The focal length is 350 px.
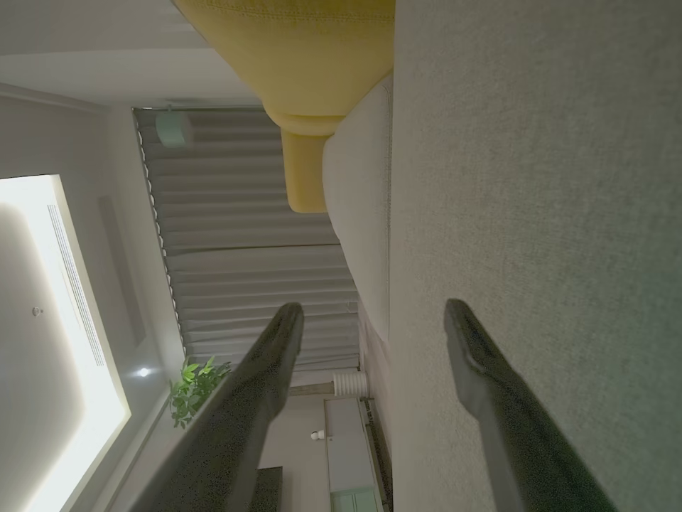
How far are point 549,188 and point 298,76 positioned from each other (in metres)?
0.764

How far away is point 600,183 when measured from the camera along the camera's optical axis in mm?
114

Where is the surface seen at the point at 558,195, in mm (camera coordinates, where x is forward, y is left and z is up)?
(132, -85, 24)

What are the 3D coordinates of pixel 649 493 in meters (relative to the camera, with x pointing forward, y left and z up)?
(0.099, -0.103, -0.079)

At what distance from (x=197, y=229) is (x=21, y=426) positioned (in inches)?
87.77

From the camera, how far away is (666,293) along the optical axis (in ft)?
0.311

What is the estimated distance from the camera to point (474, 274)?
19.5 centimetres

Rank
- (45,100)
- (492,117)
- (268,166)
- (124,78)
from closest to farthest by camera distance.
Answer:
1. (492,117)
2. (124,78)
3. (45,100)
4. (268,166)

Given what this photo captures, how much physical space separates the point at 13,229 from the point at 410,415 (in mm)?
3017

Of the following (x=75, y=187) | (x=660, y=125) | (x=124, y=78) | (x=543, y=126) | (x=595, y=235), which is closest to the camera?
(x=660, y=125)

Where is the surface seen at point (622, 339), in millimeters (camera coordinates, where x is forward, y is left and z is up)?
(108, -95, -28)

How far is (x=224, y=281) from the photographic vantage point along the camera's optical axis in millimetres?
4112

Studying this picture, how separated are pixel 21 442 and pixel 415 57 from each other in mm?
3213

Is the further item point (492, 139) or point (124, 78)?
point (124, 78)

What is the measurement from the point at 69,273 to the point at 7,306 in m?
0.564

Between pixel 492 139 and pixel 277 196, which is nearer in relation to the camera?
pixel 492 139

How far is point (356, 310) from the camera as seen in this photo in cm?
431.7

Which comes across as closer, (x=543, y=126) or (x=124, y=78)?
(x=543, y=126)

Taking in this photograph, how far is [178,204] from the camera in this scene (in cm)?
385.5

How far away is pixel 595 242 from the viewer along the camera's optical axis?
117 mm

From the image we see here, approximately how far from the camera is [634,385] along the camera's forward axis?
10.5 cm

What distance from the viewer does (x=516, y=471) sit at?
5.6 cm

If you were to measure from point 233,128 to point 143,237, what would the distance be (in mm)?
1469
